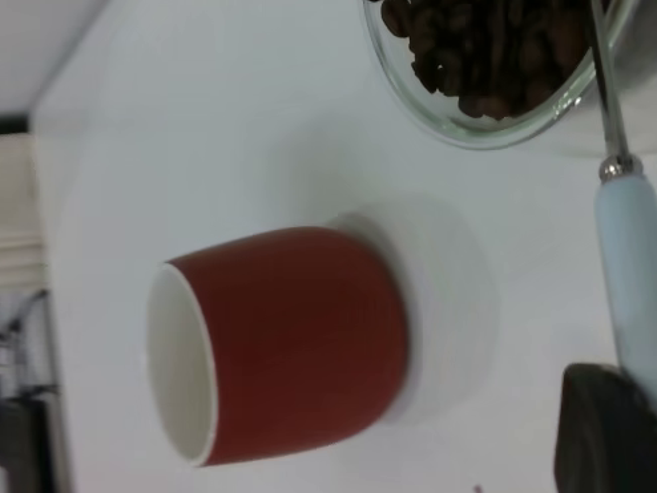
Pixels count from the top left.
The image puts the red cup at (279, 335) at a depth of 11.8 in.
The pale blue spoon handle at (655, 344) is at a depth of 4.6 in.
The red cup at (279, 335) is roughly 4.4 in across.
